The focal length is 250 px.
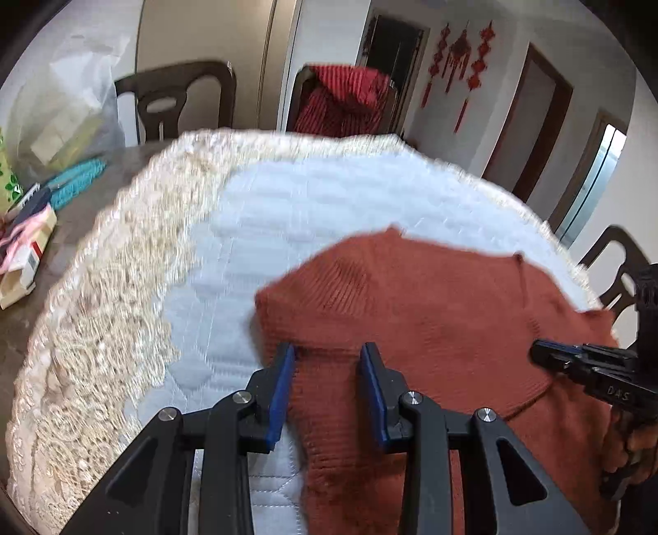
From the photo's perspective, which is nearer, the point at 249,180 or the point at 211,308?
the point at 211,308

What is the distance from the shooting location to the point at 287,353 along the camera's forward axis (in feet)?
0.36

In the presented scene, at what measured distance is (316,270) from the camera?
0.17 meters

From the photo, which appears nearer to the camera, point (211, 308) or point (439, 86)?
point (211, 308)

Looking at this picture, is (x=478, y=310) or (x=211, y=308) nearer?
(x=211, y=308)

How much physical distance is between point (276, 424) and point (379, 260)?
0.14 meters

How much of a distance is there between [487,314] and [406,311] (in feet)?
0.27

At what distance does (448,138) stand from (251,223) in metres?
2.75

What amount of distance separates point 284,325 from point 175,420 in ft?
0.25

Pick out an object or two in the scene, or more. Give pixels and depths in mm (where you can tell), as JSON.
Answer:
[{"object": "red garment", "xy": [345, 98], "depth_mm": 698}, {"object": "white quilted mat", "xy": [312, 205], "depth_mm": 242}, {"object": "rust-red knitted sweater", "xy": [432, 304], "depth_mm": 171}, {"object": "cream lace cloth", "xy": [103, 329]}]

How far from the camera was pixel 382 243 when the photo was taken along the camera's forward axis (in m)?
0.20

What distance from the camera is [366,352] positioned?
0.11m

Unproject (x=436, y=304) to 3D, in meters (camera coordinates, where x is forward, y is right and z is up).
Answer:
(0.172, 0.082, -0.015)

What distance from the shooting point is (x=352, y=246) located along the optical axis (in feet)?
0.61

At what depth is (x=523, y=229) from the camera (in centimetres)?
34.3

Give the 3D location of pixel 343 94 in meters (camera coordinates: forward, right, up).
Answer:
(0.694, 0.063, 0.651)

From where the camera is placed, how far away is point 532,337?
16.5 centimetres

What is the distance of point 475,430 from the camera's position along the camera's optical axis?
0.199 feet
